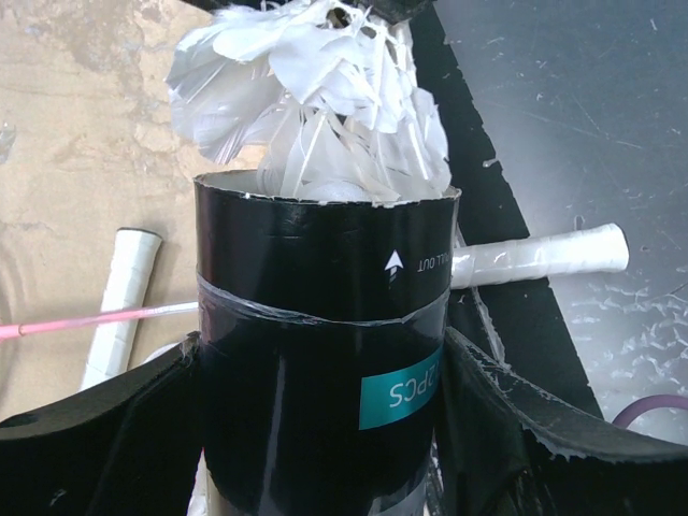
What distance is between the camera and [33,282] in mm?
361

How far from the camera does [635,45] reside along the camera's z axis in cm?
33.1

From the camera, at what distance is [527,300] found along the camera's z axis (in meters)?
0.30

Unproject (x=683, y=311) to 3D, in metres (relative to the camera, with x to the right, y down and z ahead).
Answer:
(0.216, 0.034, 0.285)

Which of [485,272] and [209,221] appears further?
[485,272]

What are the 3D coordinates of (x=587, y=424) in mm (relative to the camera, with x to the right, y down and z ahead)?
(43, 30, 80)

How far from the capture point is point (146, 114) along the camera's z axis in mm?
384

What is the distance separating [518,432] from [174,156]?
351mm

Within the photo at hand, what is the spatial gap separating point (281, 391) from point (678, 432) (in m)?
0.29

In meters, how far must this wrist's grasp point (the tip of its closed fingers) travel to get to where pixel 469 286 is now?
0.17

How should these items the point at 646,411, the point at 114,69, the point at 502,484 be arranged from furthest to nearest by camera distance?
the point at 114,69
the point at 646,411
the point at 502,484

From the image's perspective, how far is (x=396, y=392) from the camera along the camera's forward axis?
10.3 cm

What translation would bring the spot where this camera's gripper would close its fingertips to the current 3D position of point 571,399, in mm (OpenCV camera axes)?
(146, 62, 135)

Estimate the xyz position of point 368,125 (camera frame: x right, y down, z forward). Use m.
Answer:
(0.005, -0.029, 0.102)

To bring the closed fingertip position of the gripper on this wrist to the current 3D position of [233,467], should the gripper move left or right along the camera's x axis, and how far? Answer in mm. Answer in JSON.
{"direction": "left", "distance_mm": 23}

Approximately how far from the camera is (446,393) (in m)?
0.13

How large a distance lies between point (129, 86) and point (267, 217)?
37.2cm

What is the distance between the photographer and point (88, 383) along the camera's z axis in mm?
311

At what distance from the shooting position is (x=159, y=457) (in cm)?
10.0

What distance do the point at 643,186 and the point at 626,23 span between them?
0.13 meters

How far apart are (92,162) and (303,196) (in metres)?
0.35

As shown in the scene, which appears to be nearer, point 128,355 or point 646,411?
point 646,411

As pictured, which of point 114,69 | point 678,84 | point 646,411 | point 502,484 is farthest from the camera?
point 114,69

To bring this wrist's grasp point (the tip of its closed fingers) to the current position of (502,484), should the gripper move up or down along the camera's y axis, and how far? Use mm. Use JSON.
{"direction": "down", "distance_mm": 18}

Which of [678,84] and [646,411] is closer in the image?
[646,411]

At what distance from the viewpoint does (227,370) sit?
4.08 inches

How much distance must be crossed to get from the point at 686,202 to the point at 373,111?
29.8 centimetres
